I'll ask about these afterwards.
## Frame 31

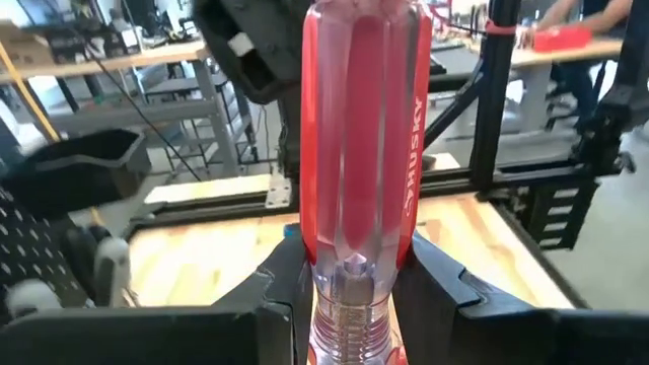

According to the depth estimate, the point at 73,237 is 30.9 centimetres from the camera.
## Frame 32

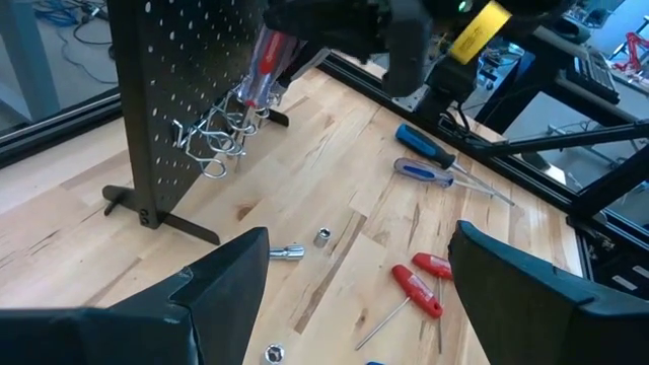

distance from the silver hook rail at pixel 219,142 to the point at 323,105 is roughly 28.7 centimetres
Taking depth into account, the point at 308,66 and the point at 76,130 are 30.0 centimetres apart.
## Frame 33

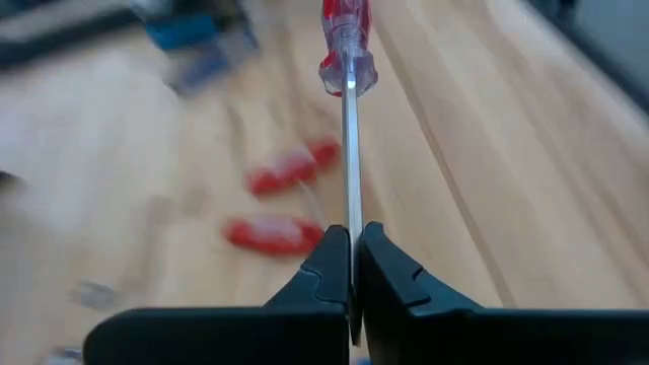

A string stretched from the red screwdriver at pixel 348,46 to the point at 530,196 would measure 15.9 centimetres.
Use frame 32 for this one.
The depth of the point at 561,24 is 100.8 centimetres.
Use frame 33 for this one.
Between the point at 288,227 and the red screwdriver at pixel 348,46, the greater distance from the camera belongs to the point at 288,227.
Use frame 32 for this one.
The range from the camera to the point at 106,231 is 33.7 centimetres.
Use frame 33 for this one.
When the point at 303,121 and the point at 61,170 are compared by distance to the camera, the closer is the point at 303,121.
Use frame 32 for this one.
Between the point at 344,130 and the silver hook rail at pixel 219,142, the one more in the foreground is the silver hook rail at pixel 219,142.
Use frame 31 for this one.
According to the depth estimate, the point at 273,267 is 7.4 centimetres from the camera.
